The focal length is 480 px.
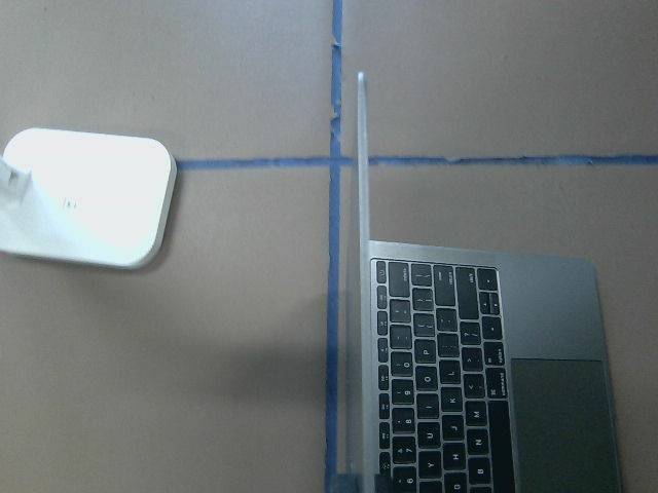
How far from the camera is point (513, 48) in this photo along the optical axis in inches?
18.42

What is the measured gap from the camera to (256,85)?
481 millimetres

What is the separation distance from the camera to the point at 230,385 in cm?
40.7

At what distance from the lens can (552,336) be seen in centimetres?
39.1

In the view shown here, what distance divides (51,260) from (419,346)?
347 millimetres

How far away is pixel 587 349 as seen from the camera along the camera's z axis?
388 mm

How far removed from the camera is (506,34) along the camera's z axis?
0.473 m

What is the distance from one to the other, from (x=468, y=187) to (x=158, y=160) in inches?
11.32

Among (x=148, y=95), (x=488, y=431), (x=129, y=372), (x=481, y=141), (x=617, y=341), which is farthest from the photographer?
(x=148, y=95)

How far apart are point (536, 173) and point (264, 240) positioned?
254 millimetres

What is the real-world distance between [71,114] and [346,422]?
16.06 inches

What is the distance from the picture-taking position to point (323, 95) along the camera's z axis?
1.547ft

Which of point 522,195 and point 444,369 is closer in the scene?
point 444,369

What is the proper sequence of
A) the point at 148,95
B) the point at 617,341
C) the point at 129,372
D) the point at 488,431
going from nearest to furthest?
the point at 488,431 → the point at 617,341 → the point at 129,372 → the point at 148,95

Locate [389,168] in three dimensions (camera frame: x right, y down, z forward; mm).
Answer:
(55, -75, 444)

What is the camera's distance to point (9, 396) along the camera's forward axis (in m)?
0.421

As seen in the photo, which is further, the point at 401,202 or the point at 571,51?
the point at 571,51

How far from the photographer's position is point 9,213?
442 millimetres

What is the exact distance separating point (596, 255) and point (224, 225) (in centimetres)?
33.0

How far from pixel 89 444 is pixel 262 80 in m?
0.370

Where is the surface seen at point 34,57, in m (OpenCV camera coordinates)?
(-0.318, -0.208, 0.513)

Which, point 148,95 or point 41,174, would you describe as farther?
point 148,95

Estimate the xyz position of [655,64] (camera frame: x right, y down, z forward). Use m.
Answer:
(0.310, -0.176, 0.451)
